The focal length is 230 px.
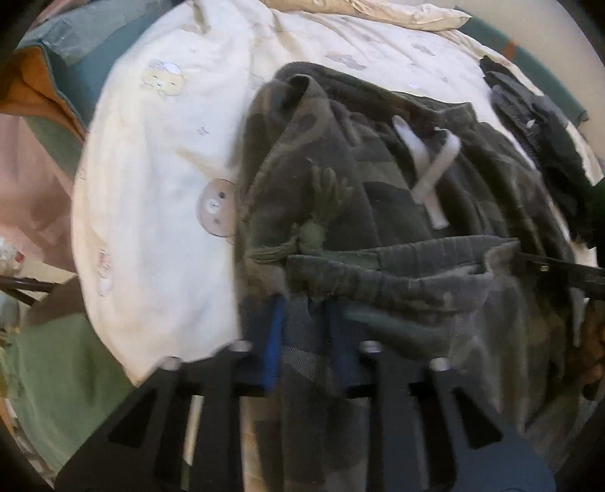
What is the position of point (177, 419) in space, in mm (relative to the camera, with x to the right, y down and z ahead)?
(-40, 55, 49)

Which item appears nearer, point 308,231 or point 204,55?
point 308,231

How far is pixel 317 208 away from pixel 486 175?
0.20 metres

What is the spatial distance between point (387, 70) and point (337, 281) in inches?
14.57

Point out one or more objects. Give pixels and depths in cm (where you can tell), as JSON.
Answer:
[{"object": "green cloth", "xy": [49, 379]}, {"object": "cream bedspread", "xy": [159, 170], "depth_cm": 13.8}, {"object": "knotted green cord", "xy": [314, 231]}, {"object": "dark garment", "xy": [537, 125]}]

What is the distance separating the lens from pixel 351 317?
10.2 centimetres

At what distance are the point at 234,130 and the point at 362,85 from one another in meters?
0.12

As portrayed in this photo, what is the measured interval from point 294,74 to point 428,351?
20.9cm

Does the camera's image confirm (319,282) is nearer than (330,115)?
Yes

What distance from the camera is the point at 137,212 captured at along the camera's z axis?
12.5cm

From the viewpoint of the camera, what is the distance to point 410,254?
112 millimetres

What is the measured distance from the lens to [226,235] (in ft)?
0.50

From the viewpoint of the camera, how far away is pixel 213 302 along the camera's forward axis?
0.13 meters

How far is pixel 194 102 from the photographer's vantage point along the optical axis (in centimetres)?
16.1

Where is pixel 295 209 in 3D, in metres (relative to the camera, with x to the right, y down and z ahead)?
(-0.005, -0.018, 0.122)

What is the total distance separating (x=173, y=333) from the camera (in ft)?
0.38

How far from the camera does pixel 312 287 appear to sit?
4.32 inches

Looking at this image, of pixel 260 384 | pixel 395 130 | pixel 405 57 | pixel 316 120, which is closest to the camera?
pixel 260 384
